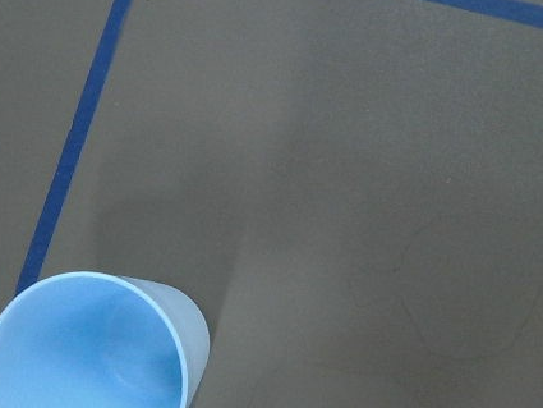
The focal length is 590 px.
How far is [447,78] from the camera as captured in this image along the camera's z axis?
0.279m

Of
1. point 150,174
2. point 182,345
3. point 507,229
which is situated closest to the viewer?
point 182,345

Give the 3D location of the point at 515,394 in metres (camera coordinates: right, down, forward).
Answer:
(0.109, 0.085, 0.267)

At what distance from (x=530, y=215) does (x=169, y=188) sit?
17.0 centimetres

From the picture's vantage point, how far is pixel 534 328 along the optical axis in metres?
0.268

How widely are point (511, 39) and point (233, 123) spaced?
0.443 ft

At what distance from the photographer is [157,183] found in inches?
11.51

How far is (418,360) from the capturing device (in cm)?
27.3

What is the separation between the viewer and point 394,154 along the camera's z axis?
0.919 ft

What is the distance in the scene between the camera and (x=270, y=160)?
0.287 m

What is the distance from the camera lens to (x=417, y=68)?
0.923 ft

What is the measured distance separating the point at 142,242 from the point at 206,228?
0.033m

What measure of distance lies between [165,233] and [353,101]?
0.111 meters

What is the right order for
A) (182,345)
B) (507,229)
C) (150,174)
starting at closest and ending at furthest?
1. (182,345)
2. (507,229)
3. (150,174)

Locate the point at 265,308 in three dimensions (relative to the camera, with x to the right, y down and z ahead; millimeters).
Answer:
(-3, 50, 282)

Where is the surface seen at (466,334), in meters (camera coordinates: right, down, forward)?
(0.089, 0.059, 0.271)

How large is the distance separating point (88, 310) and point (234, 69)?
0.135 m

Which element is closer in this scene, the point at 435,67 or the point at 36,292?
the point at 36,292

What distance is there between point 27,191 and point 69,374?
10.0 cm

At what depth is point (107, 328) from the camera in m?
0.283

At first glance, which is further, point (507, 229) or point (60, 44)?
point (60, 44)

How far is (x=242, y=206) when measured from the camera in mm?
287
